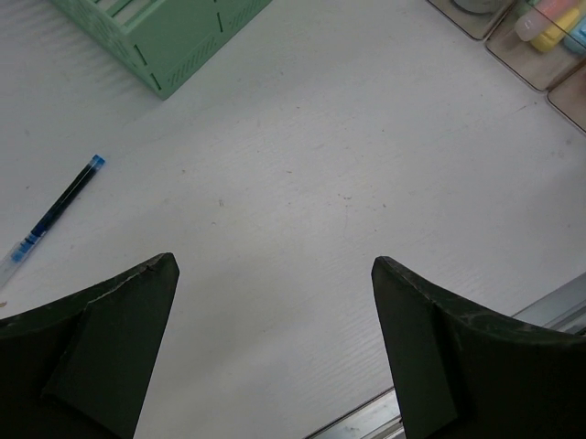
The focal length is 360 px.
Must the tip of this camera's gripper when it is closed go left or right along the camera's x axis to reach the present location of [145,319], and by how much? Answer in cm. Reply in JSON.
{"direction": "left", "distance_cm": 4.2}

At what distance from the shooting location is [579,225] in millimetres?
319

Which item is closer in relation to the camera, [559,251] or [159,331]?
[159,331]

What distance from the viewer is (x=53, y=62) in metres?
0.340

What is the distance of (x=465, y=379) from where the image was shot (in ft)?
0.239

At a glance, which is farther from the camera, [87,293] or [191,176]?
[191,176]

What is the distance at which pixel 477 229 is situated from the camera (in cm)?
31.7

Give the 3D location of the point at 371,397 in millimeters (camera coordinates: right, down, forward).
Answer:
(69, 141, 288)

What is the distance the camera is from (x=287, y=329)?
0.974 feet

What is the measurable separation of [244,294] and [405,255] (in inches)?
5.58

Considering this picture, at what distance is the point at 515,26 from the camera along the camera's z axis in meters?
0.333

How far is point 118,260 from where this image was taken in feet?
1.000

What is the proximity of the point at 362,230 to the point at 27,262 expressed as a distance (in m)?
0.288

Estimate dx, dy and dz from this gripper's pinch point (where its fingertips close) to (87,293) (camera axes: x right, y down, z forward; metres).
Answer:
(-0.051, 0.003, -0.049)

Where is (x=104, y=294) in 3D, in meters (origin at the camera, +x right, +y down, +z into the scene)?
(-0.050, 0.020, 0.098)

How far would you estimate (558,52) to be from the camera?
0.351 meters

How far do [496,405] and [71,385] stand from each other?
8.8 centimetres

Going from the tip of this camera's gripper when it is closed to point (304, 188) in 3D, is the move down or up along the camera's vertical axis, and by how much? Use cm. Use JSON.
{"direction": "up", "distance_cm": 4.7}

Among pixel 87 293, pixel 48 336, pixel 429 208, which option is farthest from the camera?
pixel 429 208

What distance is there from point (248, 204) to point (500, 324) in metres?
0.255

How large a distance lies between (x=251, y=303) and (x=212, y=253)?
0.175ft

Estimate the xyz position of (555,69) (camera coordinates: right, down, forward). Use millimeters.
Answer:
(263, -150, 347)

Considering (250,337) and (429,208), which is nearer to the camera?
(250,337)

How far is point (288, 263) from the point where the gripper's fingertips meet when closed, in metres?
0.159

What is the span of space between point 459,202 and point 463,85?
118 mm

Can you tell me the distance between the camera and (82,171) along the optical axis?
313mm

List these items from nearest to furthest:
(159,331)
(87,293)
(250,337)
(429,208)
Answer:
(87,293), (159,331), (250,337), (429,208)
